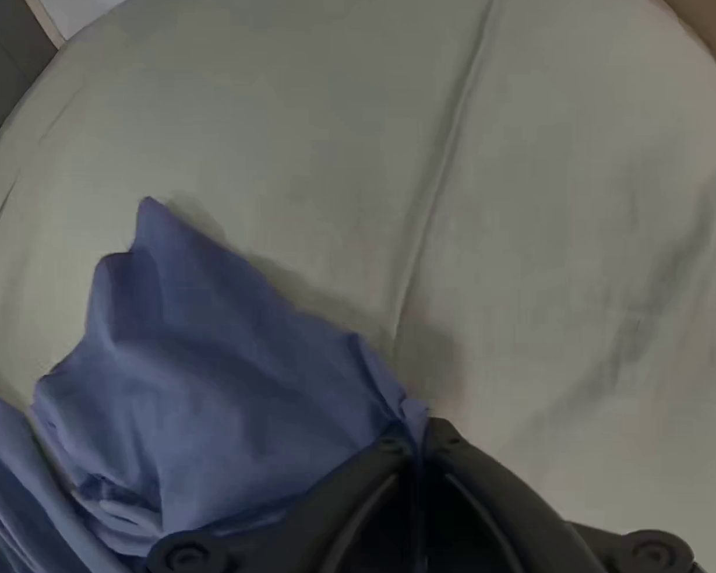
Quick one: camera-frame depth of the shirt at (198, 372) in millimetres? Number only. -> 129
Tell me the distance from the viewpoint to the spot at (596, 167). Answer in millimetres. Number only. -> 140
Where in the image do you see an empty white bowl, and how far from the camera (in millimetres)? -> not found
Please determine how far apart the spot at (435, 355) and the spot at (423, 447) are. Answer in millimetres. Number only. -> 44
